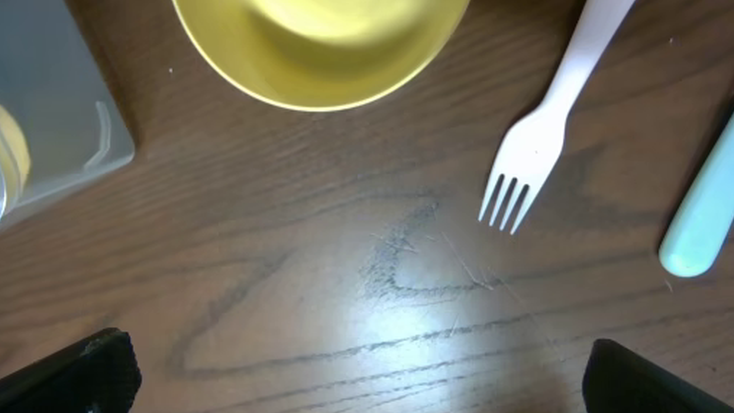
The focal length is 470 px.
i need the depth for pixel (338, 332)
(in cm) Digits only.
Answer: 25.7
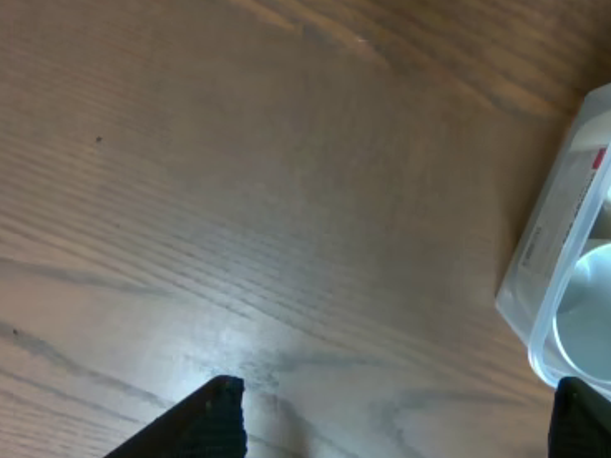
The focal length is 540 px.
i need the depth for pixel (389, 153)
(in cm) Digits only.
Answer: 34.2
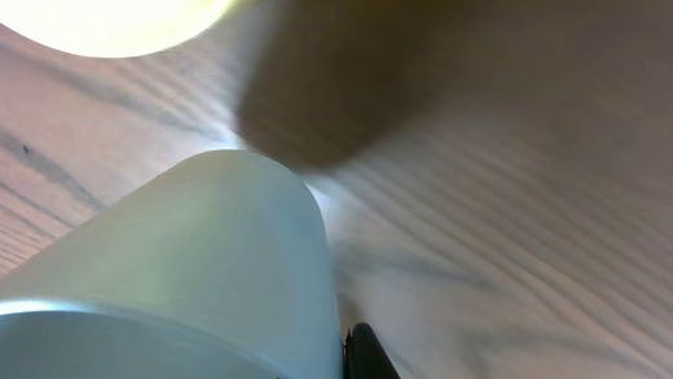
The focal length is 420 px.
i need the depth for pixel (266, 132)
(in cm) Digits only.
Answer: 18.4
